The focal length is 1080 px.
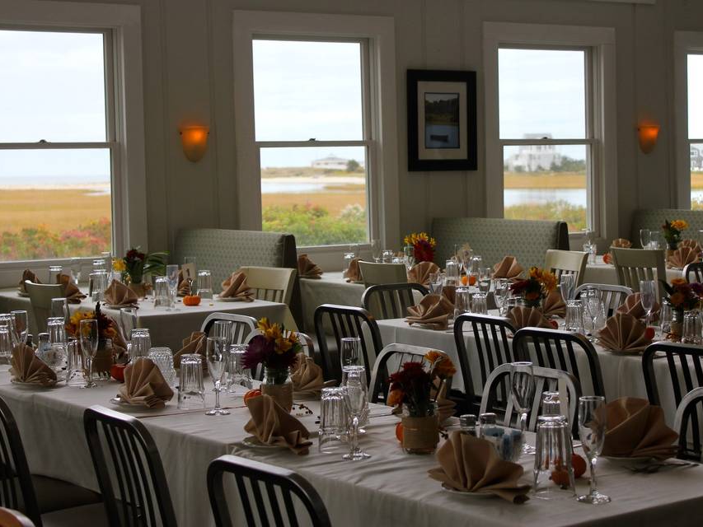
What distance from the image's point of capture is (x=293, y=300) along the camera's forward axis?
24.3 ft

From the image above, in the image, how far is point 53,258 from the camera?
8.23 metres

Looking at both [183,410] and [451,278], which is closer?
[183,410]

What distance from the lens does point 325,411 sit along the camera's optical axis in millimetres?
2789

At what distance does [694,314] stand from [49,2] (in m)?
5.57

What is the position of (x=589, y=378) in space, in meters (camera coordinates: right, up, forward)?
(0.94, -0.45, 4.26)

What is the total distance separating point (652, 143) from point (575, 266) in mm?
4310

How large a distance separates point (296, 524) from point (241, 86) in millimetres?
6875

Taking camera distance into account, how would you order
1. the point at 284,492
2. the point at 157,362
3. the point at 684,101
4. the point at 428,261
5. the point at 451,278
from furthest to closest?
the point at 684,101
the point at 428,261
the point at 451,278
the point at 157,362
the point at 284,492

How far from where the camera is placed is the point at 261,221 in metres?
8.92

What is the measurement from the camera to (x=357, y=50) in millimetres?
9415

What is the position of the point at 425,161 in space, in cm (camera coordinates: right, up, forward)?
(66, 91, 964)

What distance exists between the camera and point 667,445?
2.59m

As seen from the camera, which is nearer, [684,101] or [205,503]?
[205,503]

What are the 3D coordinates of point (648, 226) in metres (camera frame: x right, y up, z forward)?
(2.91, 0.36, 10.60)

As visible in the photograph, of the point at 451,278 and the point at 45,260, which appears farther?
the point at 45,260

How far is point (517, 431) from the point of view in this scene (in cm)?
250

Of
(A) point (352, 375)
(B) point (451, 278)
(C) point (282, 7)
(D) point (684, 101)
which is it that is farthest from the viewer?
(D) point (684, 101)

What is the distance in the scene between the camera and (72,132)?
8300 millimetres

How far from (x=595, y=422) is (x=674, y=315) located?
2.32 m

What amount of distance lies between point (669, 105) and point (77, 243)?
613 centimetres

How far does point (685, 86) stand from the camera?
36.3 feet

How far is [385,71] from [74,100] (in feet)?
8.81
